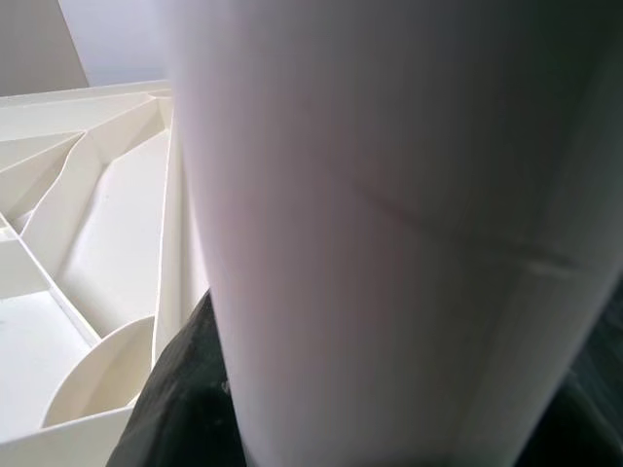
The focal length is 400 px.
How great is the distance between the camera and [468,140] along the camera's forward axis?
4.6cm

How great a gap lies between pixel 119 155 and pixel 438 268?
1.036ft

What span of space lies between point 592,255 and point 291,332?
0.043 m

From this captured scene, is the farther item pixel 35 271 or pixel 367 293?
pixel 35 271

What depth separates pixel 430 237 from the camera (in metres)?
0.049

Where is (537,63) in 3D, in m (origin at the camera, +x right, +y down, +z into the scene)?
(0.024, -0.018, 0.042)

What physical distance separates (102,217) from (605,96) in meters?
0.252

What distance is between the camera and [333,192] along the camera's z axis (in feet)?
0.168

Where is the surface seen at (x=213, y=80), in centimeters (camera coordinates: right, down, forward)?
(-1.4, -2.2, 5.9)

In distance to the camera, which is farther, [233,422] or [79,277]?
[79,277]

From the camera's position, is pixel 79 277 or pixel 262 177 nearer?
pixel 262 177

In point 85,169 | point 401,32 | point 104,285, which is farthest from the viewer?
point 85,169

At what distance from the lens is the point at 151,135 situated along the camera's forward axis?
34.2 centimetres

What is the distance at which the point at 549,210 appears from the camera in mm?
49

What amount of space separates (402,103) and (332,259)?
0.071ft

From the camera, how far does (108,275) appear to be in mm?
191

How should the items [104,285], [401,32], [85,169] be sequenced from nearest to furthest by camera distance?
1. [401,32]
2. [104,285]
3. [85,169]

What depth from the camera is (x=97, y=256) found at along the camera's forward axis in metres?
0.206

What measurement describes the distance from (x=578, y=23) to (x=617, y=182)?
0.020 metres

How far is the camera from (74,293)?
0.592 feet

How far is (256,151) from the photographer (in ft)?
0.181

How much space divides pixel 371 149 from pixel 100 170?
292mm

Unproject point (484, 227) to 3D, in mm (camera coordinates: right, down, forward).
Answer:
(22, 0, 49)
